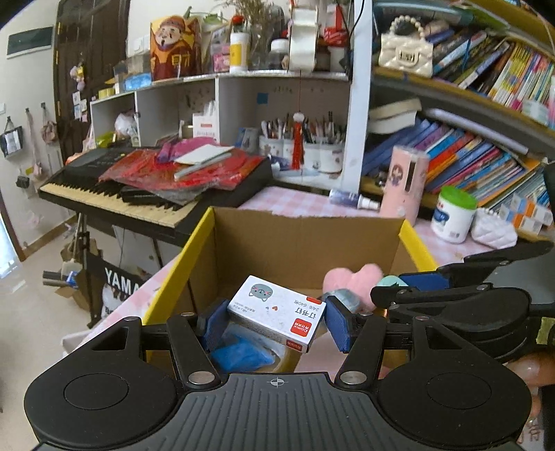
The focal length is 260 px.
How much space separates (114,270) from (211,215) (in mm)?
881

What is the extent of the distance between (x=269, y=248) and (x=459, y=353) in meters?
0.267

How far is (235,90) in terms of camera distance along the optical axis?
729 millimetres

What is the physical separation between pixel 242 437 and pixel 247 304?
0.106m

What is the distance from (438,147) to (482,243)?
0.261 m

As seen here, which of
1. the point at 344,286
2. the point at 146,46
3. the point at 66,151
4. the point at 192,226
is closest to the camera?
the point at 344,286

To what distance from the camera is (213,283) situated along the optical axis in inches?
12.31

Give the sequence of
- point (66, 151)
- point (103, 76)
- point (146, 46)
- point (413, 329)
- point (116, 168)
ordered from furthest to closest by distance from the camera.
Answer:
1. point (66, 151)
2. point (103, 76)
3. point (146, 46)
4. point (116, 168)
5. point (413, 329)

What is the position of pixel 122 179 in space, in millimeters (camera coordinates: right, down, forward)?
(-394, -152, 557)

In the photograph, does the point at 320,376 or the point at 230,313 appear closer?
the point at 320,376

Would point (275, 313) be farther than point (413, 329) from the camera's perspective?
Yes

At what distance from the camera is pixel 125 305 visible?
30.6 cm

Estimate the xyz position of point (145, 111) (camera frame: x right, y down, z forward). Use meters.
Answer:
(-0.526, -0.503, 0.832)

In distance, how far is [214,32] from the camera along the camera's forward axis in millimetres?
723

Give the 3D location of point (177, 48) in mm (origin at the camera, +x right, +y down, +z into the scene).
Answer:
(-319, -598, 603)

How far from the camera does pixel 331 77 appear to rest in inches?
21.25

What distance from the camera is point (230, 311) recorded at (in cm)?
14.3

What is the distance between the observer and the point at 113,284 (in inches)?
36.75

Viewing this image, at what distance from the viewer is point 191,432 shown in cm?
4.0

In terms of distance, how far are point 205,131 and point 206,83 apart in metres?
0.322

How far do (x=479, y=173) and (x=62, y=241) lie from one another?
2686 mm

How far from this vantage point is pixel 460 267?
0.160 m

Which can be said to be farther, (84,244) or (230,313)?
(84,244)
